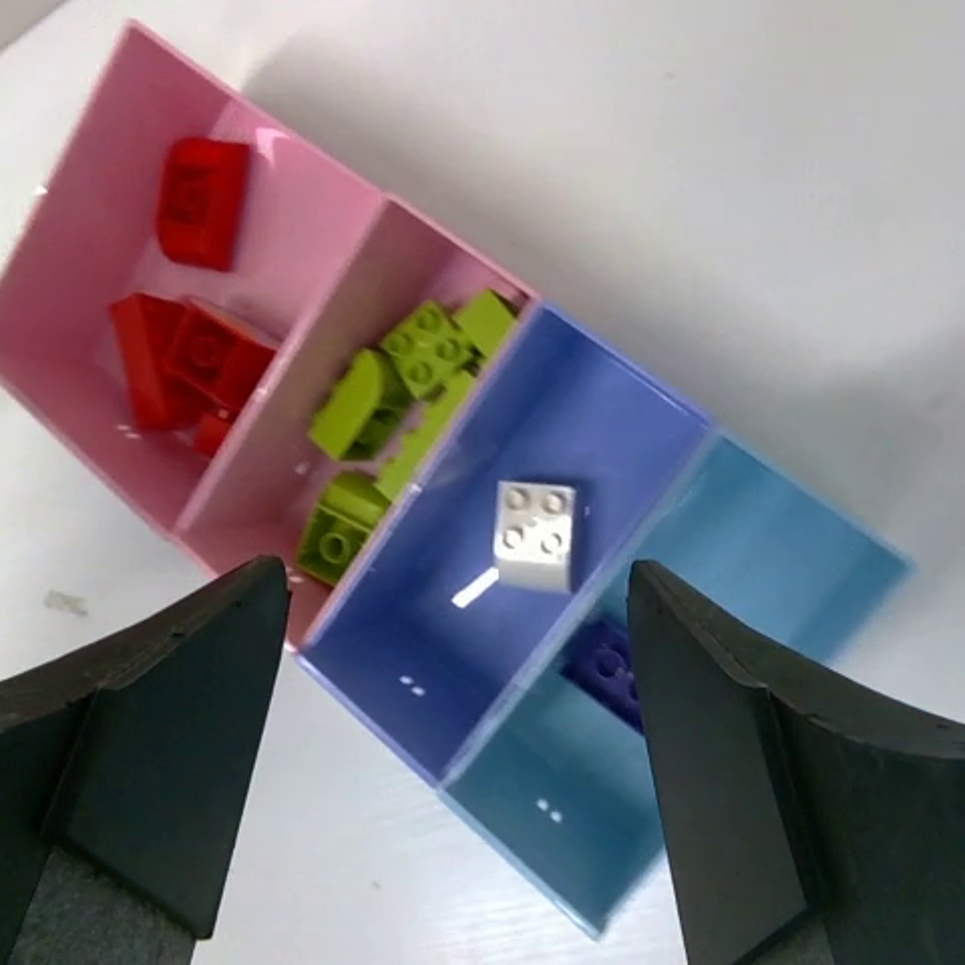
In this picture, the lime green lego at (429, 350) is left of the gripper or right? Left
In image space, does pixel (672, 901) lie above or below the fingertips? Below
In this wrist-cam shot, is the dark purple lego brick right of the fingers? Yes
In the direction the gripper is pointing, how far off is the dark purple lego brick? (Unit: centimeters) 7.2 cm
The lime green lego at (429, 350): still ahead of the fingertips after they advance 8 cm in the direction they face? Yes
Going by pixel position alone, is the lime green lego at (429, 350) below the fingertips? No
